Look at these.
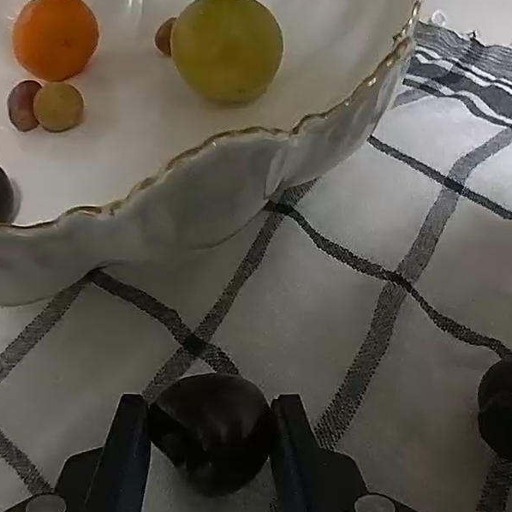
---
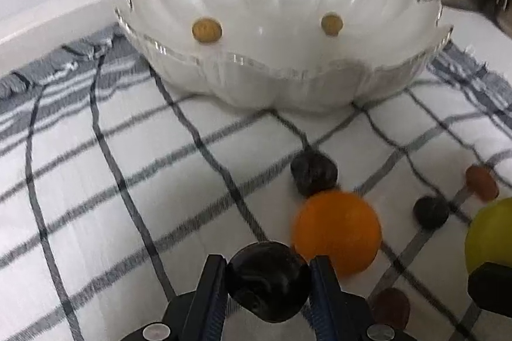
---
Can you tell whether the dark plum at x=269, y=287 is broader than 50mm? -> no
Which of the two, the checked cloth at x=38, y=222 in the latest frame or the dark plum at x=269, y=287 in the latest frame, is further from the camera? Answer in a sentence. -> It's the checked cloth.
